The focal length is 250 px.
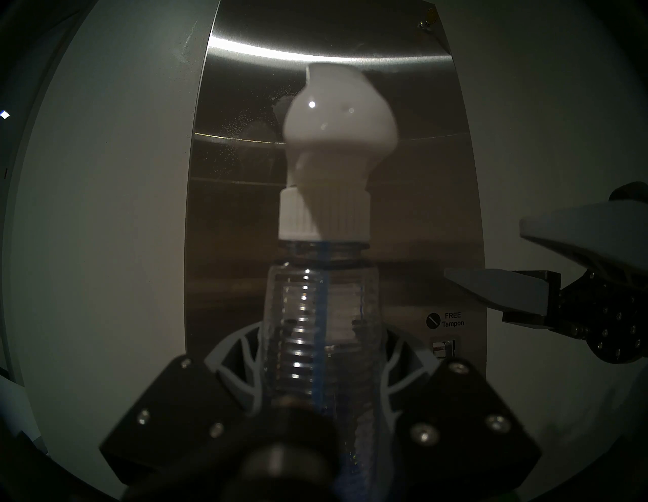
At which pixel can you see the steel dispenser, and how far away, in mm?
(238,217), 218 mm

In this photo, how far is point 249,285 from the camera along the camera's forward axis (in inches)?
8.46

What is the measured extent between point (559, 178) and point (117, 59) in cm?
69.0

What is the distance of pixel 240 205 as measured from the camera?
0.219 meters

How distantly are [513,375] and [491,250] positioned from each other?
191mm

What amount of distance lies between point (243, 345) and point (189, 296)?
13.9 cm

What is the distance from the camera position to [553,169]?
1.201ft

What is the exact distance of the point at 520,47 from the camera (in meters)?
0.390

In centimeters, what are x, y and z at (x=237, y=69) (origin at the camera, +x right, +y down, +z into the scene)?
(-8.9, -18.8, 22.8)

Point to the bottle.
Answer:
[320,333]

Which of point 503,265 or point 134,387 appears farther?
point 503,265

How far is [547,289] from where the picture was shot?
14.8cm

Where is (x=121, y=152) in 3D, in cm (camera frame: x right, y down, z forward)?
(-19.5, -9.7, 20.6)

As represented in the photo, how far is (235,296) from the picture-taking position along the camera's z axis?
212 mm

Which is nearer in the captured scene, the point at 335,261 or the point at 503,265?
the point at 335,261

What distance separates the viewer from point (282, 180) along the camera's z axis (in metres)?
0.227

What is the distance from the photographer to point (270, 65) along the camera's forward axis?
23.4cm

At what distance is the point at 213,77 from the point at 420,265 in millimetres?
285

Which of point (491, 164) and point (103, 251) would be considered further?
point (491, 164)
